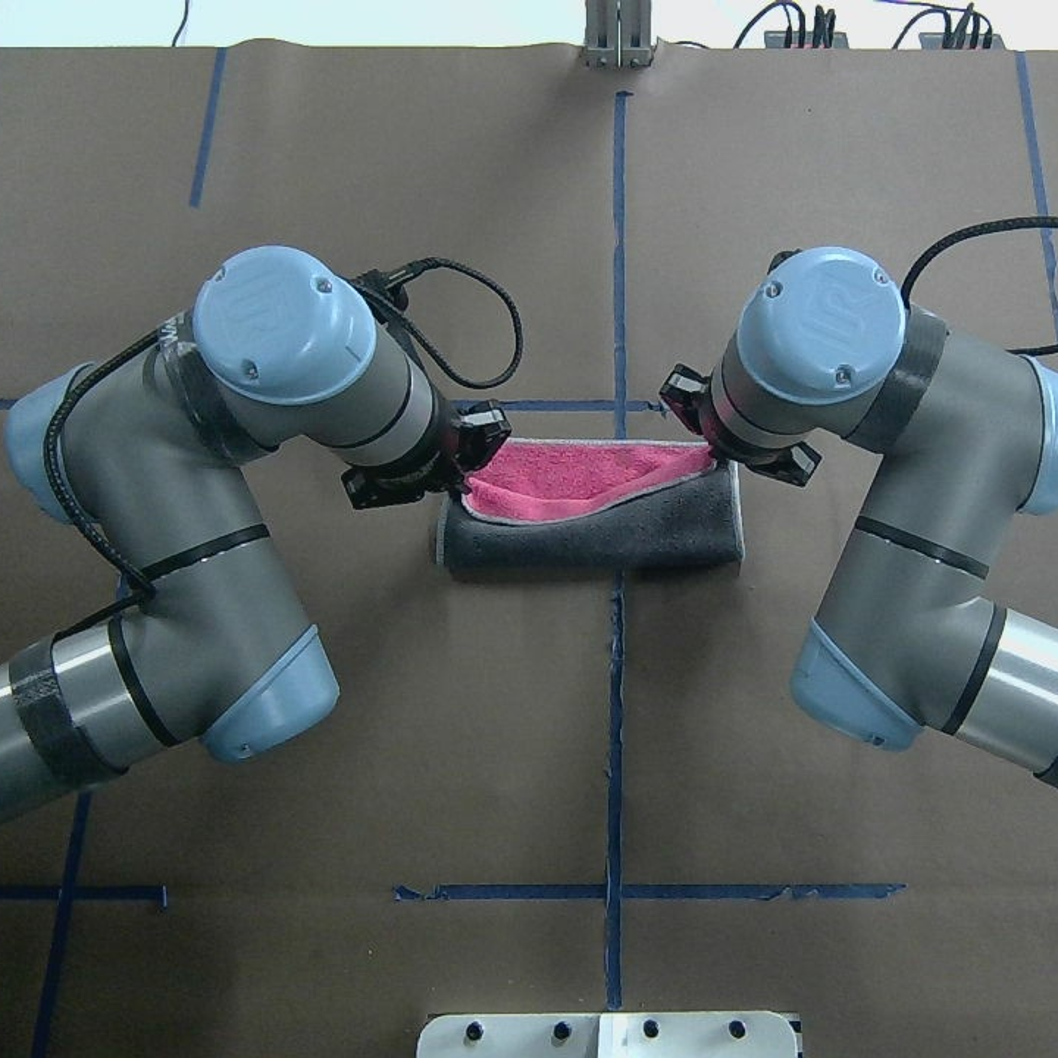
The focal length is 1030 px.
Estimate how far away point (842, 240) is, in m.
0.965
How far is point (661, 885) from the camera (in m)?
0.759
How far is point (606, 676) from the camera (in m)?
0.810
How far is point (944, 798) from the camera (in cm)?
78.7
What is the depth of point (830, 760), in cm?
79.0
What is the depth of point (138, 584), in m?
0.527
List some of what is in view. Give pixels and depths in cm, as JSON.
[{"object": "aluminium frame post", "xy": [617, 33], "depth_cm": 99.2}]
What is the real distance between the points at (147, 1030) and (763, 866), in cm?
44.8
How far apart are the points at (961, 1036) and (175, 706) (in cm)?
57.2
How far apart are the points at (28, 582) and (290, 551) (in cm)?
20.6
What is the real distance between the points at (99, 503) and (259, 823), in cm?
33.7
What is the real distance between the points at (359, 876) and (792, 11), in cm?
98.3
